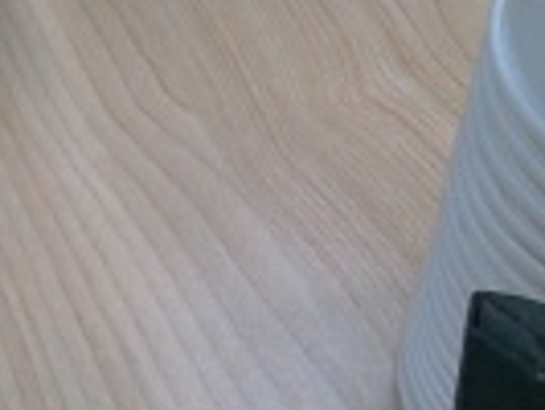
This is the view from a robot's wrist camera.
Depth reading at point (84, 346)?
21.3 cm
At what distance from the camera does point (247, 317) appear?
22.0 cm
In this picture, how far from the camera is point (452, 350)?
17.3 cm
